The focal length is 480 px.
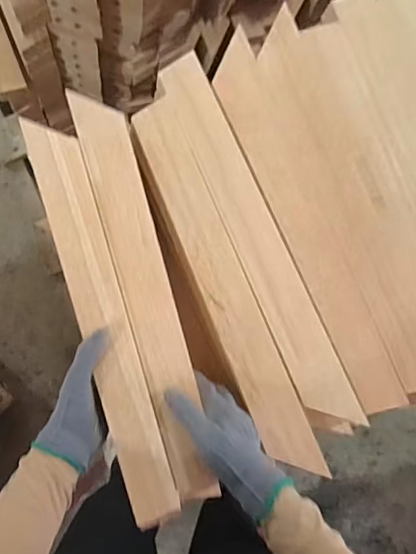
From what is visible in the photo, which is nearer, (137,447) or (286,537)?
(286,537)

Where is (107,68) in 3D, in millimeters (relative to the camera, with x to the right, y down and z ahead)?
(-174, -340, 796)

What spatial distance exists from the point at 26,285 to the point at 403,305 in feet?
3.091

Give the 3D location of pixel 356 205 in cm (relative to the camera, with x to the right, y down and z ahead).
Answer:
(15.0, -7.3, 56.8)

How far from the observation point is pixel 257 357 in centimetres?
53.5

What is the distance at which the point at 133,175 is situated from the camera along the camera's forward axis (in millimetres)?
521

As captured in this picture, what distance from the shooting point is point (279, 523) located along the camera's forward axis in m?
0.419

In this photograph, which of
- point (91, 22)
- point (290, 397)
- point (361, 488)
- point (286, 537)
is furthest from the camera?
point (361, 488)

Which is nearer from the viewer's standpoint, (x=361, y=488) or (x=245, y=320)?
(x=245, y=320)

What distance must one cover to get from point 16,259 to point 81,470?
0.872 m

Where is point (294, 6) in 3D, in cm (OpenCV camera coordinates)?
(14.0, -49.0, 97.0)

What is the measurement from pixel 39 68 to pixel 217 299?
1.785 feet

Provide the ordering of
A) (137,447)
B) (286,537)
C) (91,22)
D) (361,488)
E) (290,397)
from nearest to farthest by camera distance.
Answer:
(286,537) < (137,447) < (290,397) < (91,22) < (361,488)

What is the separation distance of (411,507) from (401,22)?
119.0 cm

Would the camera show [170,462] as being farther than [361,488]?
No

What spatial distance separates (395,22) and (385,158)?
15.4 cm

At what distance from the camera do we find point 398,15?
0.603m

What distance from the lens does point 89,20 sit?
2.145 ft

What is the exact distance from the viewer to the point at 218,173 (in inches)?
21.46

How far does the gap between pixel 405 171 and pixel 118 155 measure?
0.310 m

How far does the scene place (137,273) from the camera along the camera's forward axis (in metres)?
0.501

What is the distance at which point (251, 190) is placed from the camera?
0.550m

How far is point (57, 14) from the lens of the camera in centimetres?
66.0
